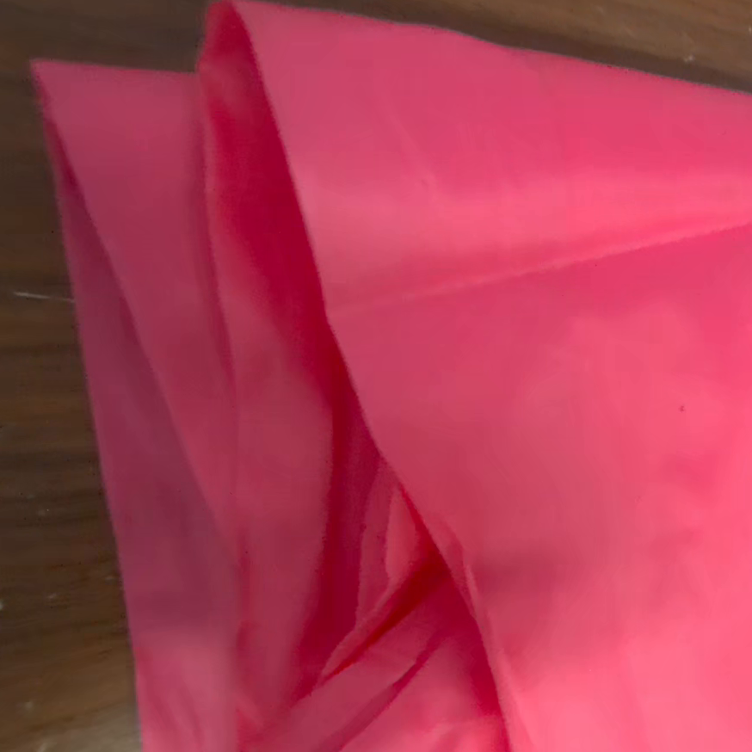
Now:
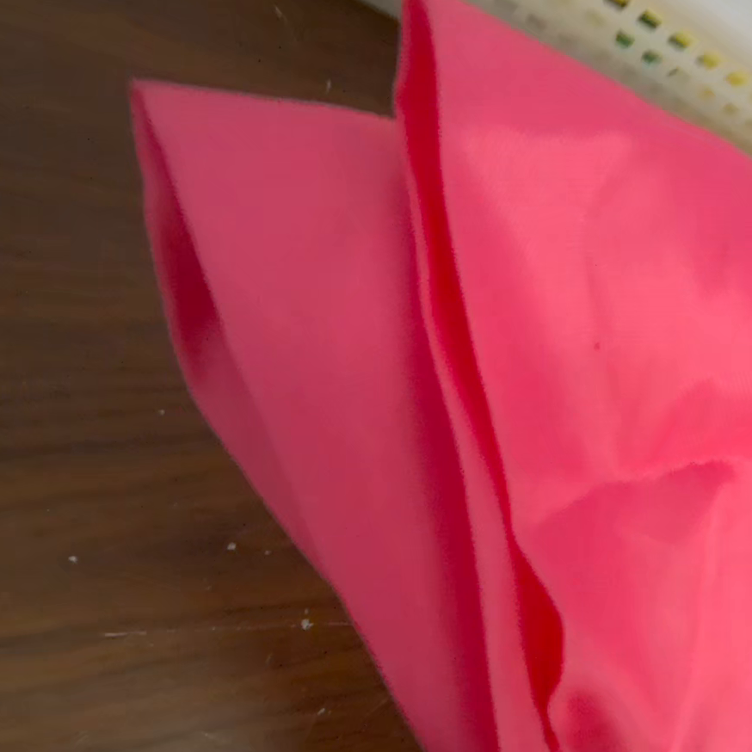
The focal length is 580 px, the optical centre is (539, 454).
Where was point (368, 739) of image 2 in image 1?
hidden
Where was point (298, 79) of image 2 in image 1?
out of view
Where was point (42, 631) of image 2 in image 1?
out of view
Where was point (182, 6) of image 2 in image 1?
out of view
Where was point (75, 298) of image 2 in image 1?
out of view
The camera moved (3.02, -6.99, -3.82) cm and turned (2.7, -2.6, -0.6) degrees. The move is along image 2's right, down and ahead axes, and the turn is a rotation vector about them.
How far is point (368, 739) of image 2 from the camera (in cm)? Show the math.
Same point in image 1: hidden, so can't triangulate
Estimated depth ≈ 19.7 cm
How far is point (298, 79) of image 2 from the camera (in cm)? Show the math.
Same point in image 1: out of view, so can't triangulate
Estimated depth ≈ 18.1 cm
